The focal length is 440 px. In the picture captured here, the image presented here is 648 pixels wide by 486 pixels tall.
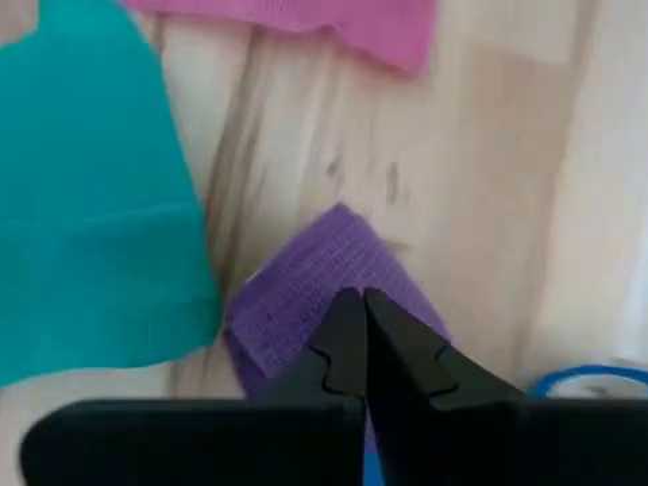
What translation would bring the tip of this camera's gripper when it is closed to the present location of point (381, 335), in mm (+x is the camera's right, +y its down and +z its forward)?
(1, -1, -28)

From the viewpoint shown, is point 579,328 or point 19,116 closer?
point 19,116

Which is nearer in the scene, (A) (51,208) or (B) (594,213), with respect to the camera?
(A) (51,208)

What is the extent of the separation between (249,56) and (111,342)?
110 mm

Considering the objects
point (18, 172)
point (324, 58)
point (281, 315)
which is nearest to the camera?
point (281, 315)

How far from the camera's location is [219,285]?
15.7 cm

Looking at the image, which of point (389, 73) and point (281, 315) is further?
point (389, 73)

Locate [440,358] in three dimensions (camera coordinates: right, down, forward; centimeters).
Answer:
(1.9, 1.8, 7.0)

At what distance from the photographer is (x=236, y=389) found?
158mm

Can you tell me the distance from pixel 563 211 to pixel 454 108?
0.060 meters

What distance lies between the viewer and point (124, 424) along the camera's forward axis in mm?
34

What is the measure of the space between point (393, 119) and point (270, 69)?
4.9 centimetres

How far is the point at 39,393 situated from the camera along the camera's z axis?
0.486 ft

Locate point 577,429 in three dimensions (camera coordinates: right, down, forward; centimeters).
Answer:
(2.0, 1.5, 3.5)

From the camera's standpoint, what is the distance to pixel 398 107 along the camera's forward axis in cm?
16.6

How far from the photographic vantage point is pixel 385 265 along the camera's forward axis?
0.363ft

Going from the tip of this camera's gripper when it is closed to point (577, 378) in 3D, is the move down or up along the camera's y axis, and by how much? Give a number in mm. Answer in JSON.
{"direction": "down", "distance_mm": 33}

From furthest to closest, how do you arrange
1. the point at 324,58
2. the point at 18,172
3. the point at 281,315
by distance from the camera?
the point at 324,58 → the point at 18,172 → the point at 281,315

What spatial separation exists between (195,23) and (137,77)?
0.032 m

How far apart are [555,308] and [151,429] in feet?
0.579

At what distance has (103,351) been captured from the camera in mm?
141

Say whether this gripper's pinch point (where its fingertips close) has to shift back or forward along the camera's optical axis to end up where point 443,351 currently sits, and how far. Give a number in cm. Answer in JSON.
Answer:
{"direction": "back", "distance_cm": 3.7}

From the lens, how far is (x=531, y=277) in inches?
6.84

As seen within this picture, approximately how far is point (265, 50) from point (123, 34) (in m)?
0.047

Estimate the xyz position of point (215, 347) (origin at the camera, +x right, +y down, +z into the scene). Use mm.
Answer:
(-39, 38, 157)

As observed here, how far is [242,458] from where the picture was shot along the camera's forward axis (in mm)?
35

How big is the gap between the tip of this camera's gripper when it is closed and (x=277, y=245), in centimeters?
6.0
